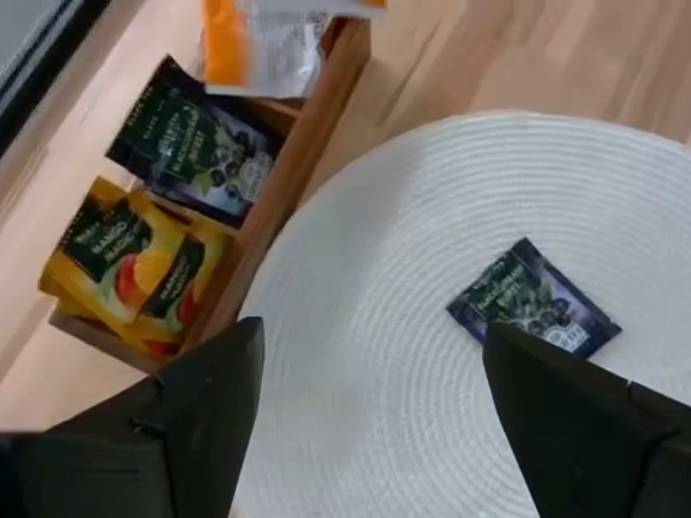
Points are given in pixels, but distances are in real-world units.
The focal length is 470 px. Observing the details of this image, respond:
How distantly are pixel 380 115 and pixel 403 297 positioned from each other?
0.123m

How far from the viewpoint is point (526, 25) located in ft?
1.047

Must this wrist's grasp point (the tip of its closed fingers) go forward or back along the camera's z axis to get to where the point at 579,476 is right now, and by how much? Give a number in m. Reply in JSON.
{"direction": "back", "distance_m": 0.036}

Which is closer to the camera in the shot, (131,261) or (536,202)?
(131,261)

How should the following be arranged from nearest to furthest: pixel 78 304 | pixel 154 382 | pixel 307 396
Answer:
pixel 154 382
pixel 78 304
pixel 307 396

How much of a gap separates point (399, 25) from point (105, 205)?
9.00 inches

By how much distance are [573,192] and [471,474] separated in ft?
0.591

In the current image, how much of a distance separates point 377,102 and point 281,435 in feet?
0.727

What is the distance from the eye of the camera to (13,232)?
0.314 meters

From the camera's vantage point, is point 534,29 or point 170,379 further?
point 534,29

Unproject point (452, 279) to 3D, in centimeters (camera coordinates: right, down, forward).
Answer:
(6.5, 1.3, 28.4)

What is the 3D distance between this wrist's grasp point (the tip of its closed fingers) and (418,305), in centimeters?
17.7

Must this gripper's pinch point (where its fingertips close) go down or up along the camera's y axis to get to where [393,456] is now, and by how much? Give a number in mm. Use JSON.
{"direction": "down", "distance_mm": 93}

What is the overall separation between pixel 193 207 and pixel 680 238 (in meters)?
0.289

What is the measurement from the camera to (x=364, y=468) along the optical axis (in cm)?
26.5

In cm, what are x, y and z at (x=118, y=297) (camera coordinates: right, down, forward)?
(-11.6, 1.9, 23.6)

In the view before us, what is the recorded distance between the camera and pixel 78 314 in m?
0.232

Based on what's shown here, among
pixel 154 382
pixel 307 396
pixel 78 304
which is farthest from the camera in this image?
pixel 307 396

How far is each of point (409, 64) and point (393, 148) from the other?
2.56 inches

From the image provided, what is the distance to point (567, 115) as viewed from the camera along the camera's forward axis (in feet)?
0.990

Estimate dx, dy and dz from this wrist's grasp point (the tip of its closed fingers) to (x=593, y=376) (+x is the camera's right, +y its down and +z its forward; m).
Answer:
(0.032, 0.000, -0.032)

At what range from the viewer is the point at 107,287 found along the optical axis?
0.771 ft

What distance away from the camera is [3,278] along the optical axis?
0.308m

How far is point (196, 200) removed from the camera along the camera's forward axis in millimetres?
264

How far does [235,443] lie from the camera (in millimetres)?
86

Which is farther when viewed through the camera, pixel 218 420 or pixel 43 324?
pixel 43 324

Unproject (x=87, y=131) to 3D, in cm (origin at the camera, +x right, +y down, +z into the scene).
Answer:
(-18.3, -9.0, 32.7)
